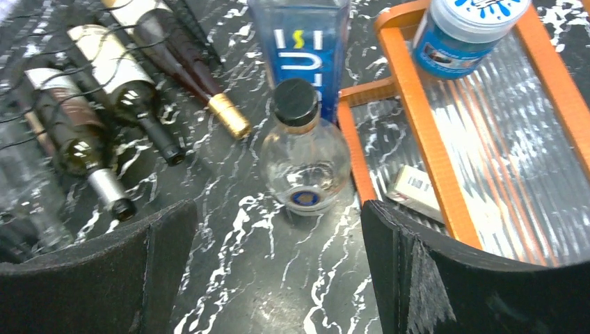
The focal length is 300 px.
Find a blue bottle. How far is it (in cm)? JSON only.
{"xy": [302, 26], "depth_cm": 18.1}
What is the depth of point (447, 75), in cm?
27.0
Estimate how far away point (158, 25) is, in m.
0.413
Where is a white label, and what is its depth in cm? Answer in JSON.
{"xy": [117, 69], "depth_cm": 39.5}
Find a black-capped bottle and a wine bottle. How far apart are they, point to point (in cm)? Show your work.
Black-capped bottle: pixel (50, 94), depth ≈ 40.2 cm
Wine bottle: pixel (174, 52), depth ≈ 41.3 cm
Difference in the image plane ≈ 17.5 cm
Depth difference = 41.3 - 40.2 = 1.1 cm
Straight-line distance = sqrt(difference in the image plane^2 + depth difference^2) = sqrt(17.5^2 + 1.1^2) = 17.5 cm
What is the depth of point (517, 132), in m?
0.337
